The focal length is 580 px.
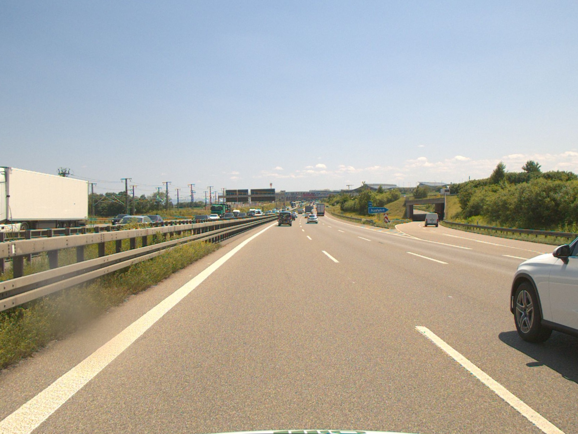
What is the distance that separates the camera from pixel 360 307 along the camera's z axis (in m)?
9.87

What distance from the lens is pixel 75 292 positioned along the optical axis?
8.64m

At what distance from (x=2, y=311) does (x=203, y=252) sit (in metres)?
14.2

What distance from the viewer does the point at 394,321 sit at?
28.3 ft

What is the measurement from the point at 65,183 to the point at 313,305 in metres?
36.0

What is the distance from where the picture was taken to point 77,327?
7596 mm

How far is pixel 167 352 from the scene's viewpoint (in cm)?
654

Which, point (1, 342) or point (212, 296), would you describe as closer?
point (1, 342)

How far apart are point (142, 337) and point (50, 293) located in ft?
5.13

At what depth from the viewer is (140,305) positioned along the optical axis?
9.89 m

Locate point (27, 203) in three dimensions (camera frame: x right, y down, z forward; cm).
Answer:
(-1612, -78, 3601)

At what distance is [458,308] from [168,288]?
582 cm

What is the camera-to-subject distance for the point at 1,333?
5400mm

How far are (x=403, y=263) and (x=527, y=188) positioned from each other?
4253 centimetres

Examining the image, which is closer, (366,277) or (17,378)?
(17,378)

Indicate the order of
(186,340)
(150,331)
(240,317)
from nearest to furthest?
1. (186,340)
2. (150,331)
3. (240,317)

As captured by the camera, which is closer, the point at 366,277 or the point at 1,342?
the point at 1,342

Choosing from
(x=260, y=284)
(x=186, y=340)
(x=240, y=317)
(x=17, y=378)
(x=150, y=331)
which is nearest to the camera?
(x=17, y=378)

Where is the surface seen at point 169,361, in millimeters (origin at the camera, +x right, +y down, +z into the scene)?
(-1246, 1445, 6117)

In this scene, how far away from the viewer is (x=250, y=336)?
24.4 feet

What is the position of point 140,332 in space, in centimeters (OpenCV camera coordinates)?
(-192, 142, 756)

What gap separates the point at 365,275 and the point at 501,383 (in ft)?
32.3

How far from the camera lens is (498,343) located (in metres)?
7.22
